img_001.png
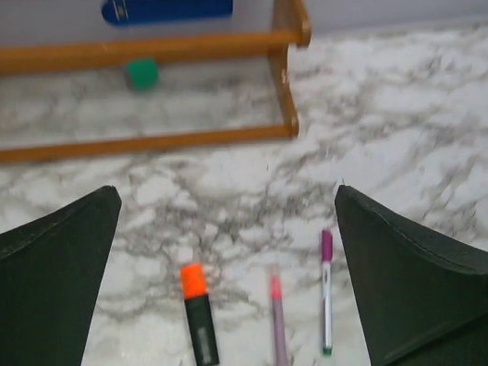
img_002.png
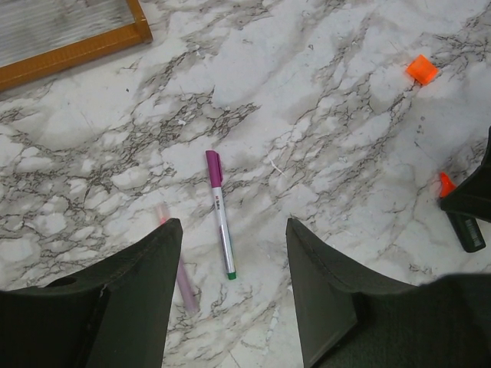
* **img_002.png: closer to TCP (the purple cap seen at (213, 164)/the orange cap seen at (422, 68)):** The purple cap.
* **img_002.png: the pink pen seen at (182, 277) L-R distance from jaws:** 0.061 meters left.
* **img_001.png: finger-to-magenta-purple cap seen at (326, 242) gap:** 0.334 meters.
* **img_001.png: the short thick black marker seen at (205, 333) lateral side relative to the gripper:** Left.
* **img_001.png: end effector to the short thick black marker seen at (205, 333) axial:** 0.015 meters.
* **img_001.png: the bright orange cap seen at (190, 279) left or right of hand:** Left.
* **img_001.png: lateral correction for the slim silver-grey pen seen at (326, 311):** Right.
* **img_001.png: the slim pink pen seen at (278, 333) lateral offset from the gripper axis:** 0.044 meters right.
